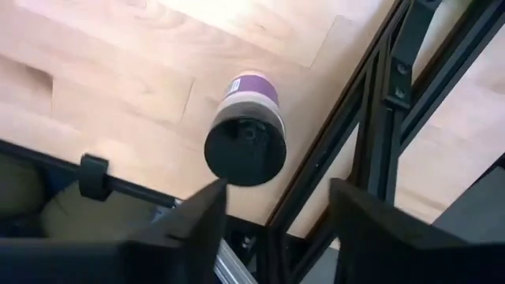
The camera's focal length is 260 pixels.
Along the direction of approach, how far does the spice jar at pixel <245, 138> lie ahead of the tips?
3.2 centimetres

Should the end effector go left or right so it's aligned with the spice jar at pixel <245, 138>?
left

